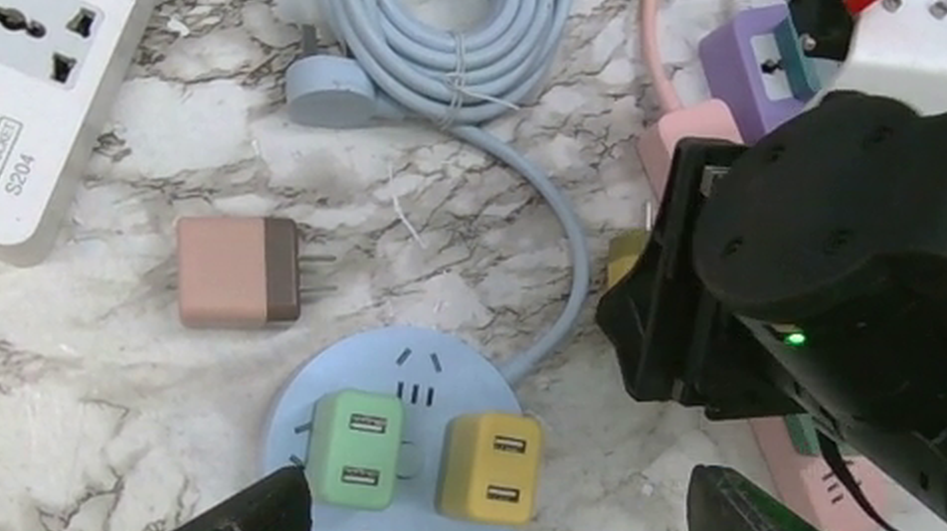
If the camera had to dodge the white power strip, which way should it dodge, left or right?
right
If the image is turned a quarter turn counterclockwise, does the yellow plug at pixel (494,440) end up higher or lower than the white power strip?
higher
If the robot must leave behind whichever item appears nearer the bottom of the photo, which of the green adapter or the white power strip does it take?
the white power strip
